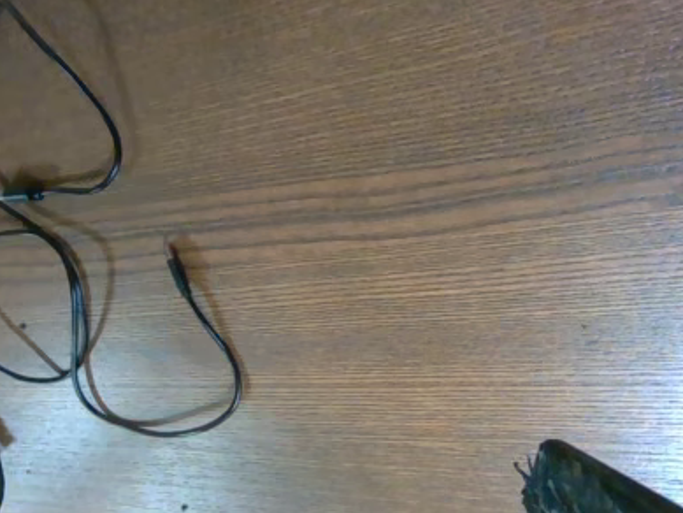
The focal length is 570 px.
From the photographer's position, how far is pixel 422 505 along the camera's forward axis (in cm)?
29.1

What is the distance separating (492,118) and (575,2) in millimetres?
47

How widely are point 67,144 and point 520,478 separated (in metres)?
0.278

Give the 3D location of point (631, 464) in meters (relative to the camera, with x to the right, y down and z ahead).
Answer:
(0.121, 0.088, 0.257)

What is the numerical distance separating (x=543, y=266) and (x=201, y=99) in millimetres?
166

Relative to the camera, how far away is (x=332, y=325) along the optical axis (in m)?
0.275

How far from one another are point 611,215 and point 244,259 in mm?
158

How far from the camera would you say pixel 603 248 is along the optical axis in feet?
0.767

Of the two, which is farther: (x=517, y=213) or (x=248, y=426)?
(x=248, y=426)

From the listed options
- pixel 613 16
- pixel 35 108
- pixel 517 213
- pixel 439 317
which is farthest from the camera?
pixel 35 108

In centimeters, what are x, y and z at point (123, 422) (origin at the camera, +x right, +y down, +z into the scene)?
(-13.3, 10.1, 33.3)

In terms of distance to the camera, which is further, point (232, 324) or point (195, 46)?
point (232, 324)

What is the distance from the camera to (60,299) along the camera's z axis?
0.318 metres

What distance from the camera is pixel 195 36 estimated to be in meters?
0.251

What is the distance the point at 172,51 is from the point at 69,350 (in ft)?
0.620

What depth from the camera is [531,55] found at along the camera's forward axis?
22.0cm

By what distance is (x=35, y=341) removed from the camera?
0.334 m

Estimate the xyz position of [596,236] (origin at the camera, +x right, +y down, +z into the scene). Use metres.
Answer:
(0.097, -0.008, 0.233)

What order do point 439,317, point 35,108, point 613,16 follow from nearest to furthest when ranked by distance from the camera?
1. point 613,16
2. point 439,317
3. point 35,108

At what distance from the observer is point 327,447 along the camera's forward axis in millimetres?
297

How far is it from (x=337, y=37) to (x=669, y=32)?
117mm

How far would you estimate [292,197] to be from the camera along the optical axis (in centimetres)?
26.1

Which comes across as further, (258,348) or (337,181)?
(258,348)
